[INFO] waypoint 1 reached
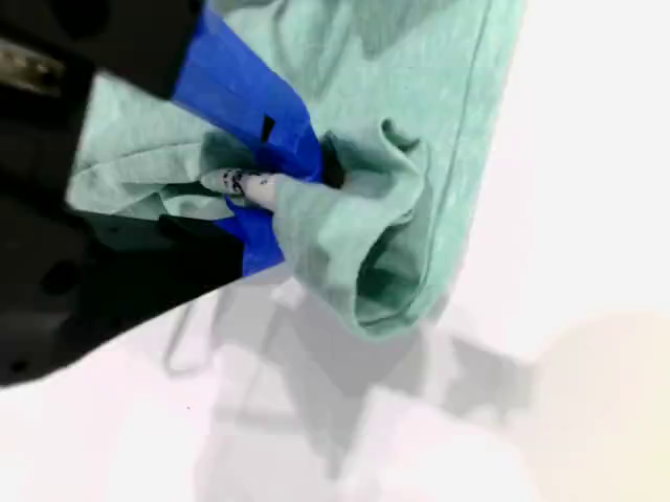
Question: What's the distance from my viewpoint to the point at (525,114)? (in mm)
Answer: approx. 123 mm

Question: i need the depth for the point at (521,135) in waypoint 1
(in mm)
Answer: approx. 123 mm

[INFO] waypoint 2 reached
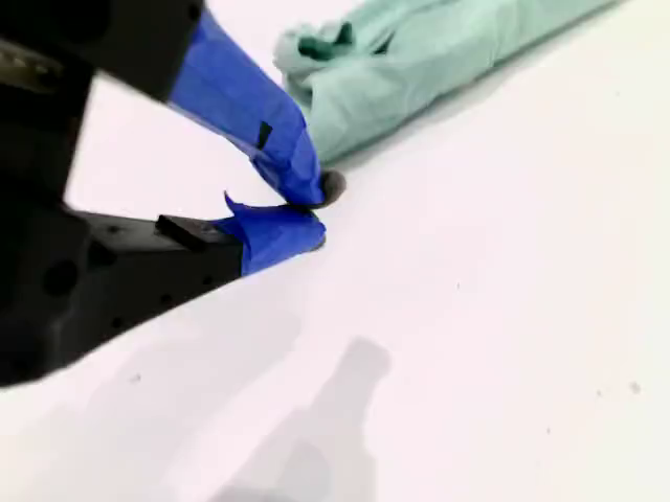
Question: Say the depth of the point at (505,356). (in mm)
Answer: approx. 159 mm

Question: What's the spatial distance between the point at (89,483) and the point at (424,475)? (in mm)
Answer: approx. 132 mm

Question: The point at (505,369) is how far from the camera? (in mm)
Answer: approx. 156 mm

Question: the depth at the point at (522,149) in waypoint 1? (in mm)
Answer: approx. 123 mm

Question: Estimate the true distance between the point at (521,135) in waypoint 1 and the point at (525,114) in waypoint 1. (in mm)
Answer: approx. 6 mm

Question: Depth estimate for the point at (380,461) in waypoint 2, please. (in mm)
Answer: approx. 148 mm

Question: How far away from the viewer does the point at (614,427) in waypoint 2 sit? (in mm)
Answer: approx. 133 mm

